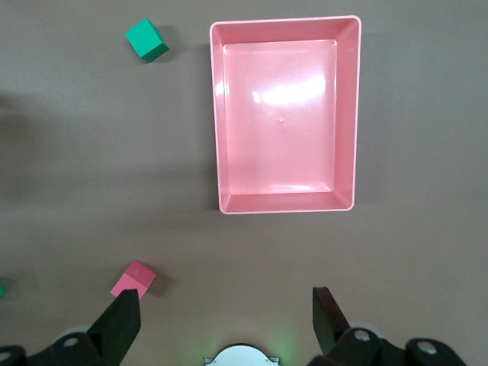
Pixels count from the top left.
Question: Which is nearer to bumping into the top border of the picture: the green cube at 145,37 or the pink cube at 138,277?
Answer: the green cube

Question: Suppose the planner flips the frame vertically. Which side, left or right, holds the pink cube at 138,277?
Answer: left

Question: If a pan meant to centre the pink cube at 138,277 went the right way but far too far, which edge of the view would the pink cube at 138,277 drift toward, right or left?
Answer: right

